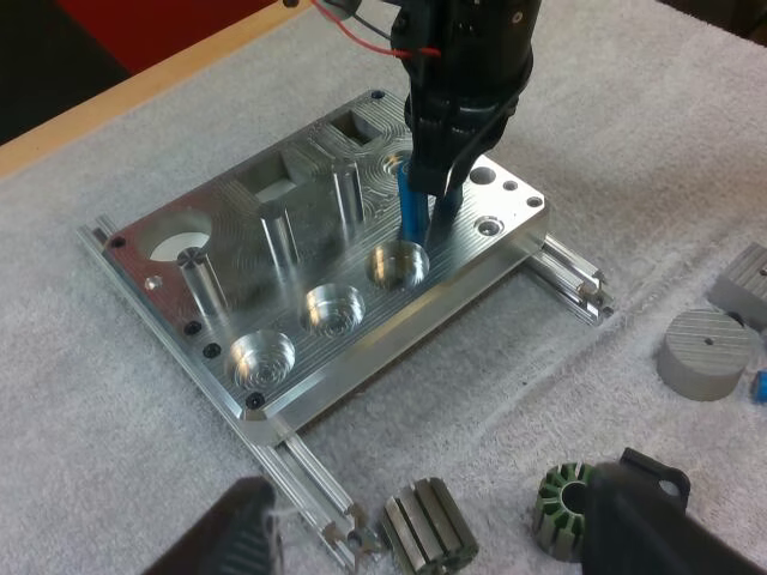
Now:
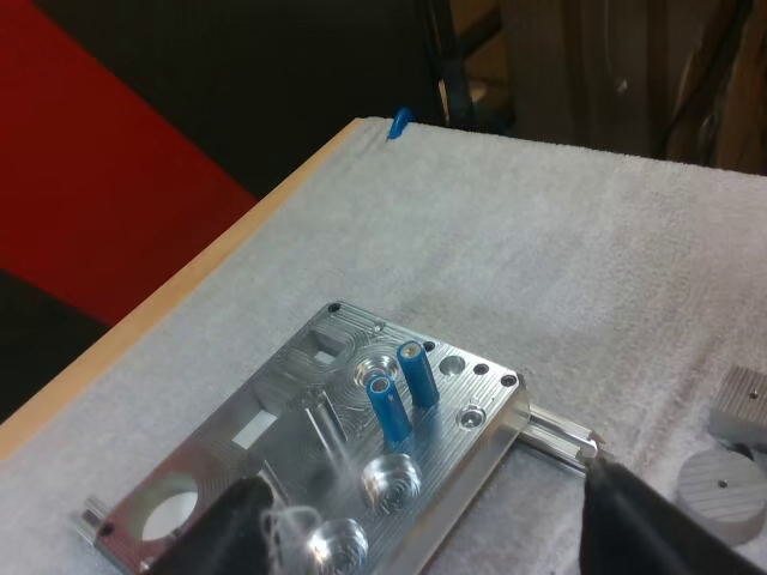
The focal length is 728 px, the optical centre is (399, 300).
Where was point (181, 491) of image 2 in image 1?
[194, 230]
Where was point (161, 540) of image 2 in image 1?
[169, 264]
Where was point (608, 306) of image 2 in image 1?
[647, 164]
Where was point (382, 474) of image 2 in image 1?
[391, 258]
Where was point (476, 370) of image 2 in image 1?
[505, 186]
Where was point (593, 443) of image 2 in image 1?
[596, 282]
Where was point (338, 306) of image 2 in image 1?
[382, 94]
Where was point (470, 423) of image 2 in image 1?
[486, 232]
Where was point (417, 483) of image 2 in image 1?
[422, 273]
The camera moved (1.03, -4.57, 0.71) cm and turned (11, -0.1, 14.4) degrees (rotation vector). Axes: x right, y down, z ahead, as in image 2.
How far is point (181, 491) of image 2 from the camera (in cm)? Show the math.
In image 1: (194, 230)
Lens distortion: small
Without the rotation = (194, 230) rotated by (-11, 0.1, -14.4) degrees = (201, 422)
Shift in y = 422 − 491 = -69 px
Pixels from centre = 422 − 300 = 122 px
Depth = (focal length × move down − pixels from centre × move ahead) ÷ shift = (728 × (-4.57) − 122 × 0.71) ÷ (-69) = (-3326.96 − 86.62) ÷ (-69) = -3413.58 ÷ (-69) = 49.5 cm
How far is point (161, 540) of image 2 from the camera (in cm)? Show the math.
In image 1: (169, 264)
Lens distortion: small
Without the rotation = (169, 264) rotated by (-11, 0.1, -14.4) degrees = (183, 463)
Shift in y = 463 − 540 = -77 px
Pixels from centre = 463 − 300 = 163 px
Depth = (focal length × move down − pixels from centre × move ahead) ÷ shift = (728 × (-4.57) − 163 × 0.71) ÷ (-77) = (-3326.96 − 115.73) ÷ (-77) = -3442.69 ÷ (-77) = 44.7 cm
